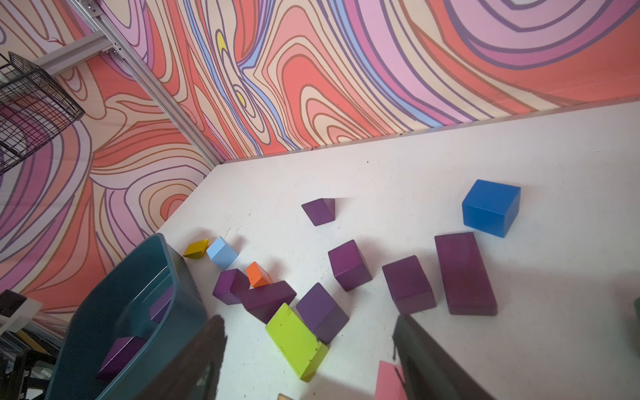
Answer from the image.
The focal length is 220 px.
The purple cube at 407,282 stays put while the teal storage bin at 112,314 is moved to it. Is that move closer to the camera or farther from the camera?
closer
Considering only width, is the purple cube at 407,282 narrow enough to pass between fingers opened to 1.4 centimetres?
no
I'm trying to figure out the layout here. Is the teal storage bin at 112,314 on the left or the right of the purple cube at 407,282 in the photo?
left
